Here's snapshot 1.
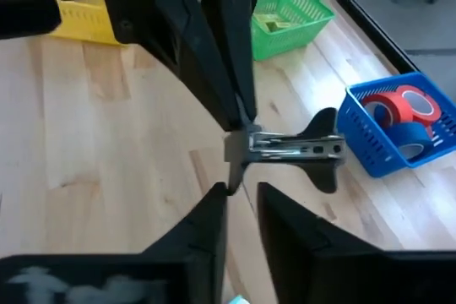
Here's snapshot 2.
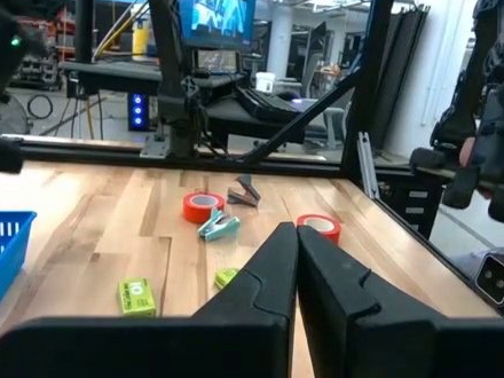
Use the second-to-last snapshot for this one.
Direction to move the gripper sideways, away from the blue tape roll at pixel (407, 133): left.
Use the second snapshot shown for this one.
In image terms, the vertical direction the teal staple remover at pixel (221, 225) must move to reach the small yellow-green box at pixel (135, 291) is down.
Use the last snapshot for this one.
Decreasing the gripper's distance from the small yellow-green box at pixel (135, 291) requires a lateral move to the left.
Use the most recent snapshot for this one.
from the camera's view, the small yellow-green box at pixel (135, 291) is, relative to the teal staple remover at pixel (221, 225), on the left.
